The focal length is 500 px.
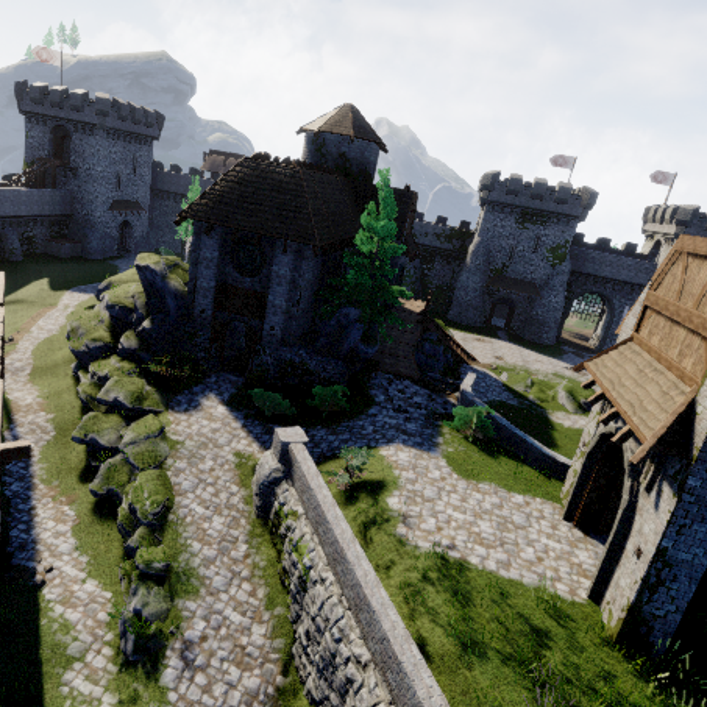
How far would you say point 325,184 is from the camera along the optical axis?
27.3 m

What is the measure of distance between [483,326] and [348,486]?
45702 mm

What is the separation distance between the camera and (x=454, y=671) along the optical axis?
10.8 metres

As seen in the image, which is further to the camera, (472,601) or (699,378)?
(472,601)

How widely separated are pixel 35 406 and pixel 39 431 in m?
2.27

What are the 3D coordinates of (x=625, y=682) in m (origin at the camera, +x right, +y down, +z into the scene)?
(5.65, 6.85, 11.04)

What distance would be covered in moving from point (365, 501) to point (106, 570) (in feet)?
28.5

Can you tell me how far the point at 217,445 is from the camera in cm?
2037

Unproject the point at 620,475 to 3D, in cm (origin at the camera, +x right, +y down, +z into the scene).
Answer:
(776, 350, 1516)

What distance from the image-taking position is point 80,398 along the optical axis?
22528mm

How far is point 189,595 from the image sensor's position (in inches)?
586

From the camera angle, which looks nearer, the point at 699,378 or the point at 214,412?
the point at 699,378

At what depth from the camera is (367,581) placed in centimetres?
1224

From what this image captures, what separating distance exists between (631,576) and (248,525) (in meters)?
11.4

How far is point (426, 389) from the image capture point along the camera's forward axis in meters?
25.1

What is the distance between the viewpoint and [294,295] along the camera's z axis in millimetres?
23898

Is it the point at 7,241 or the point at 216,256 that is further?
the point at 7,241

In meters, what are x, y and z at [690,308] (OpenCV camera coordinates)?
(7.84, -1.10, 12.02)

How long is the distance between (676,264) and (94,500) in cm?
2050

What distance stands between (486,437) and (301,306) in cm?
1050

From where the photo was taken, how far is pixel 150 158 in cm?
6055

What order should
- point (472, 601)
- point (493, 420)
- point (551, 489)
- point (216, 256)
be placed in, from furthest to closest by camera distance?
point (216, 256), point (493, 420), point (551, 489), point (472, 601)

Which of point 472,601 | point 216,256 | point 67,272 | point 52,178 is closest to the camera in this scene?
point 472,601
